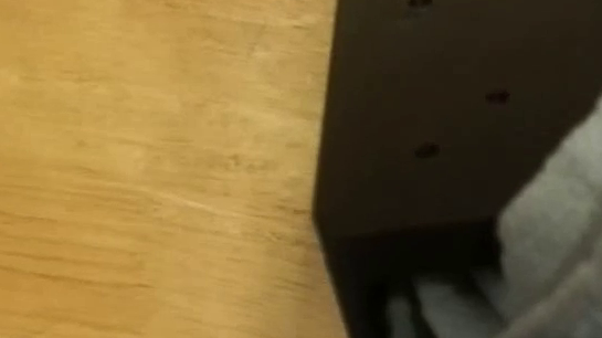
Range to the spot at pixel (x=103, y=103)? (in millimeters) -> About 283 mm.
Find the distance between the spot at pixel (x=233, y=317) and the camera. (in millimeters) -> The depth is 297 mm.
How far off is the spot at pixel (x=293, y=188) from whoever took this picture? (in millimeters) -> That's 279 mm.
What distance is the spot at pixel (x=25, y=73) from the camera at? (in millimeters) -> 285 mm from the camera.
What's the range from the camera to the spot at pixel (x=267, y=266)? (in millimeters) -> Its depth is about 289 mm.
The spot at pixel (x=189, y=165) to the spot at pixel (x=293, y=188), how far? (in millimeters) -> Estimated: 36 mm.
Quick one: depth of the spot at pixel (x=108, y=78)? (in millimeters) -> Close to 280 mm.
